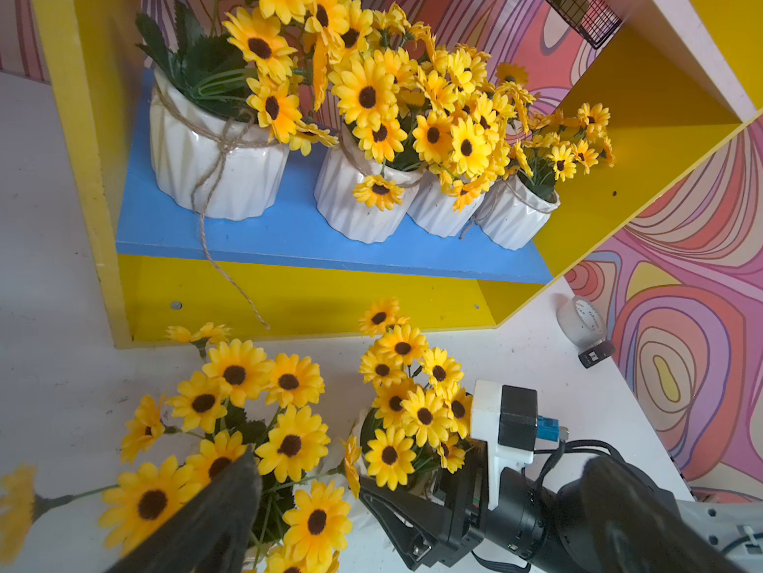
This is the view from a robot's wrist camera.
To spot the dangling twine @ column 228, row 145 near the beginning of an edge-to-edge sweep of the photo, should the sweep begin at the right or left edge?
Answer:
left
Sliding the dangling twine straight sideways out of the frame, which way is the shorter trip, left or right?
Answer:
left
To get the white ribbed sunflower pot @ column 182, row 149 out of the picture by the longest sideways route, do I slide it left or right?
Answer:
right
